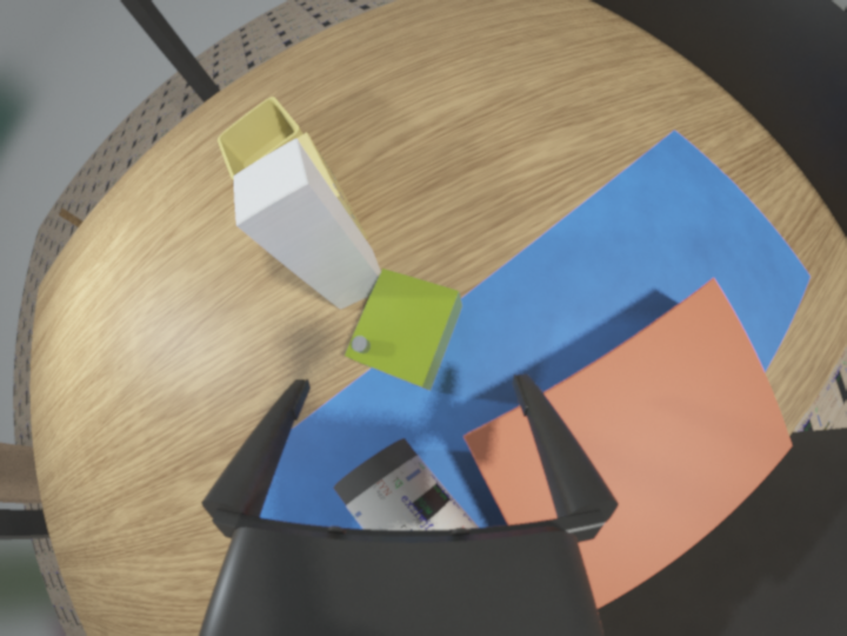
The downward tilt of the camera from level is 70°.
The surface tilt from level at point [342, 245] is 90°.
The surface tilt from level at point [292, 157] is 1°.
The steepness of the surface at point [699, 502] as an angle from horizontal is 0°.
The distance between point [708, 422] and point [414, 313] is 216 millimetres.
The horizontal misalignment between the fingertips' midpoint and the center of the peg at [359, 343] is 59 millimetres.
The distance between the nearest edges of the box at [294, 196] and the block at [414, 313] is 5 millimetres.
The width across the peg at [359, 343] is 11 millimetres.
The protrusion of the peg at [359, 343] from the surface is 9 millimetres.
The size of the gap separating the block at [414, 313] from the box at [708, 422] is 43 millimetres.
